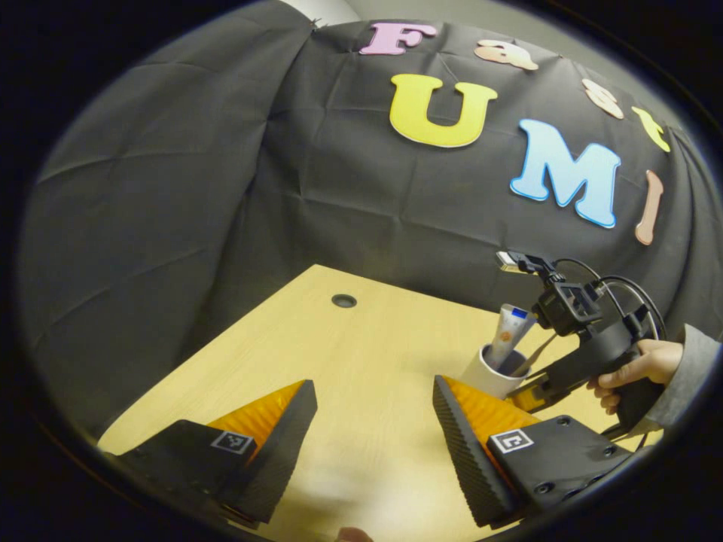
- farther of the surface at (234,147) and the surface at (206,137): the surface at (234,147)
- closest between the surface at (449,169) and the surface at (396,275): the surface at (449,169)
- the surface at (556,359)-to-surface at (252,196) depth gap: 480 mm
